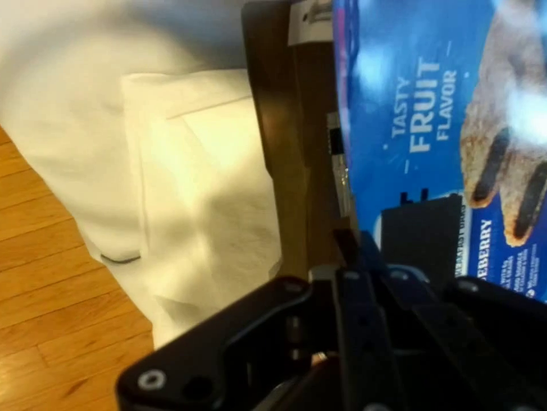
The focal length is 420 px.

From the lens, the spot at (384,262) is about 140 mm away.
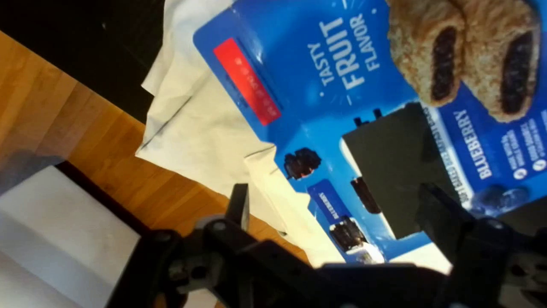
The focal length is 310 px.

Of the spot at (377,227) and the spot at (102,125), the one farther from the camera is the spot at (102,125).
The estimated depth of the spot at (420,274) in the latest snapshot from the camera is 93 mm.
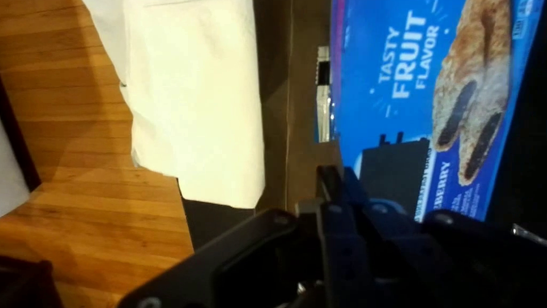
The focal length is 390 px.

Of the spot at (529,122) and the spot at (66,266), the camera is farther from the spot at (66,266).
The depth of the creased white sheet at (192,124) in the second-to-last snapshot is 258 mm.
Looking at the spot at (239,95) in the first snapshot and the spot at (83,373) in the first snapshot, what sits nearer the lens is the spot at (239,95) in the first snapshot.
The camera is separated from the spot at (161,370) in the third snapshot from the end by 89 mm.
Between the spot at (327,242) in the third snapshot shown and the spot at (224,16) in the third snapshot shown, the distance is 221 mm.
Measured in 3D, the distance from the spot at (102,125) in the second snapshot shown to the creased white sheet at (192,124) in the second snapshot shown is 1276 mm.
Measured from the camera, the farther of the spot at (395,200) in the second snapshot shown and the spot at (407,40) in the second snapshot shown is the spot at (395,200) in the second snapshot shown.
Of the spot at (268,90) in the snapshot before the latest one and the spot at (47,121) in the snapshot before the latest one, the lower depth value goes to the spot at (268,90) in the snapshot before the latest one.
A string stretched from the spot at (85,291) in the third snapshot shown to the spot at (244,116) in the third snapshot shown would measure 2021 mm.
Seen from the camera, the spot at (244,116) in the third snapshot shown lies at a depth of 302 mm.
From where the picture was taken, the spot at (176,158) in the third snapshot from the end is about 200 mm away.
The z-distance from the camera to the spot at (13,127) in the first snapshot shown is 189 mm.
